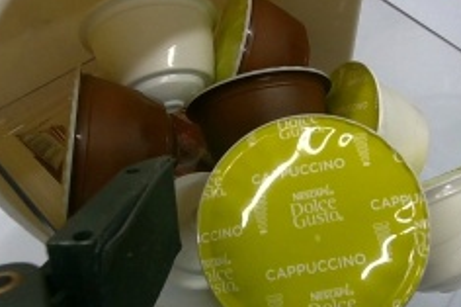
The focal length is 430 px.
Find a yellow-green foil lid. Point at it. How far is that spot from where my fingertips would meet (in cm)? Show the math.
Where the fingertips would meet: at (327, 179), depth ≈ 11.4 cm
Yellow-green foil lid: at (313, 231), depth ≈ 8.5 cm
Forward = object depth − fingertip depth = 8.5 − 11.4 = -2.9 cm
Right of the fingertips ≈ -0.5 cm
Down from the fingertips ≈ 0.9 cm
Straight-line distance = √(forward² + right² + down²) = √((-2.9)² + (-0.5)² + 0.9²) = 3.1 cm
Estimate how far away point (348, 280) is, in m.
0.08
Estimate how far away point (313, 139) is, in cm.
9.0
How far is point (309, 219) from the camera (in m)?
0.09
